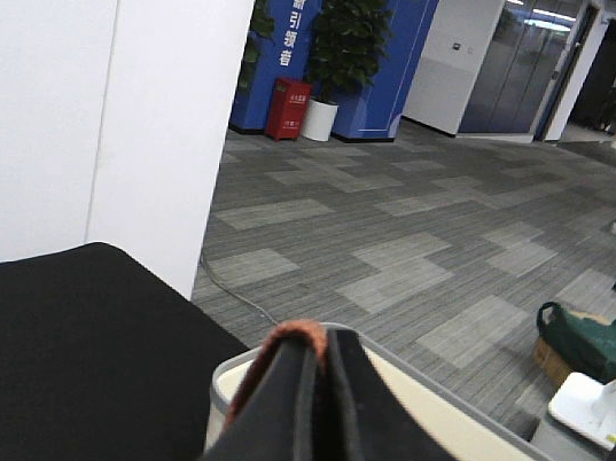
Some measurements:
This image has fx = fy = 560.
more distant of the spot at <562, 228> / the spot at <43, 228> ... spot at <562, 228>
direct distance the spot at <595, 96>–the spot at <562, 228> (feet) ... 10.9
depth of the spot at <327, 94> (feet) ... 18.1
range to the spot at <29, 367> (feet) ... 2.7
true distance the spot at <193, 400> to the spot at <494, 369> (feet) ... 6.4
depth reading for the spot at <494, 369> (feet) ... 8.2
